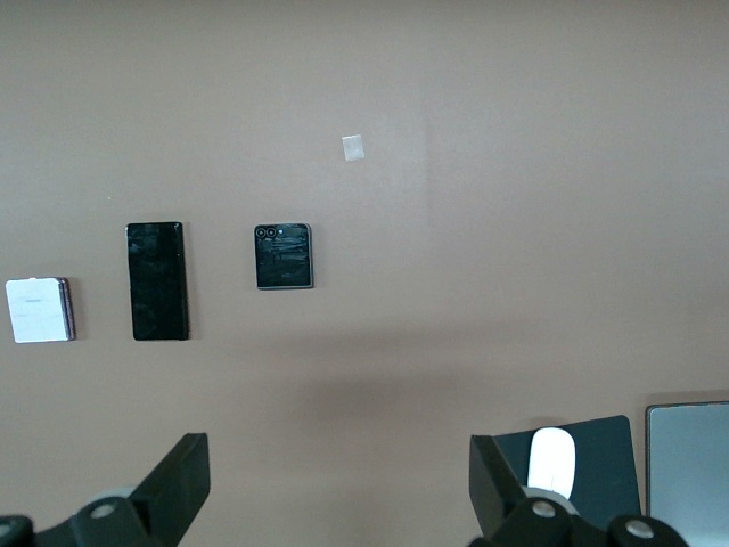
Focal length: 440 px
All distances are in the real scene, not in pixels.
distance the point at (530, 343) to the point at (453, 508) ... 25.5 centimetres
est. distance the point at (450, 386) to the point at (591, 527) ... 49.6 centimetres
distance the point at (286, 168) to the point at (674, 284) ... 52.1 centimetres
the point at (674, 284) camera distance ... 56.4 centimetres
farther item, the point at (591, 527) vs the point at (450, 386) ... the point at (450, 386)
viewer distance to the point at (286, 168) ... 56.3 centimetres
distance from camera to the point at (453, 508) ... 61.2 centimetres
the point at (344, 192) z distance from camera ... 56.5 centimetres
